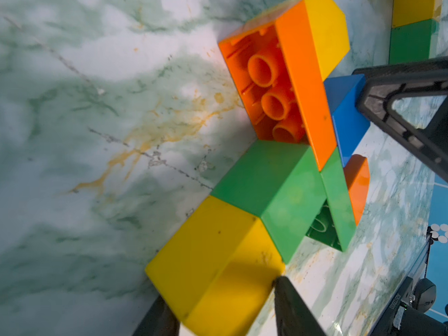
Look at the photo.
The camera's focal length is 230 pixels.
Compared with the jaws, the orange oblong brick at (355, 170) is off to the right.
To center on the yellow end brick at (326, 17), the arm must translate right.
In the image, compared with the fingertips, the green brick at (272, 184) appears higher.
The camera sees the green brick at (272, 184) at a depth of 92 mm.
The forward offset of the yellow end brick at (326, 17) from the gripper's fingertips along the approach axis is 52 mm.
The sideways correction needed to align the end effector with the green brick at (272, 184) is 20 mm to the right.
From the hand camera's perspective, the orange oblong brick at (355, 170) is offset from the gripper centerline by 22 mm up.
